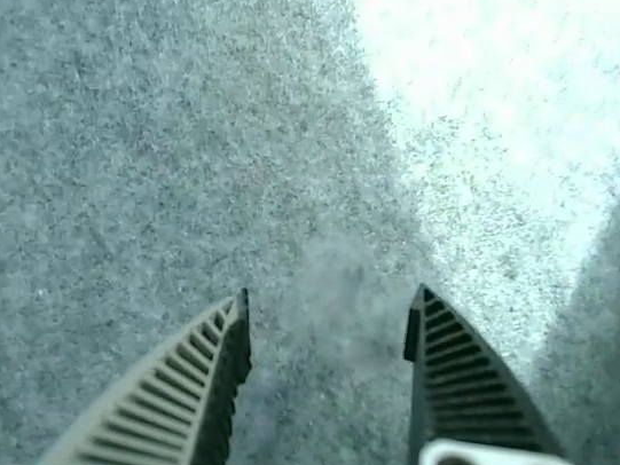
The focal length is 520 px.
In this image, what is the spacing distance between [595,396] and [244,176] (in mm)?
138

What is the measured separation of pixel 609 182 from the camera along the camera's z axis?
17.5 centimetres

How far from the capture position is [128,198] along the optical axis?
161mm

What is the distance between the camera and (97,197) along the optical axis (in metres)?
0.161

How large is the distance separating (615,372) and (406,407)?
0.073m

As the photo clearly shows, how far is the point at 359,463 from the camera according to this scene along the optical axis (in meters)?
0.166

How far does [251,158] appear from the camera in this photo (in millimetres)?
165

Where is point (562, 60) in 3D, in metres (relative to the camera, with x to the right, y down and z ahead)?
(0.083, -0.057, 0.174)

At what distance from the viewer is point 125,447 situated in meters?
0.082

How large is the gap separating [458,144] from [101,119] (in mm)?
113

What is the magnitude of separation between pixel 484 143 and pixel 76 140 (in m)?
0.129

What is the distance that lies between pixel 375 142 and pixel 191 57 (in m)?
0.063

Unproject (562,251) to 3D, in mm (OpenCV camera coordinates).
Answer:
(84, 6, 173)

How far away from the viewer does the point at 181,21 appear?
0.162 meters

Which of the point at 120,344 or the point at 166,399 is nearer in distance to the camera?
the point at 166,399

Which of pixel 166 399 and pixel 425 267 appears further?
pixel 425 267

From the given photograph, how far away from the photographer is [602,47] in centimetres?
17.5

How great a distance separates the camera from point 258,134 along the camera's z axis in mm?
165

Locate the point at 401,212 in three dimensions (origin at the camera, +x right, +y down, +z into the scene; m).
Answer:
(0.030, -0.007, 0.169)

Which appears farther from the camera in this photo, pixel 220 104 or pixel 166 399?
pixel 220 104

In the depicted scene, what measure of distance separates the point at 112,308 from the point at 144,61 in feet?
0.253
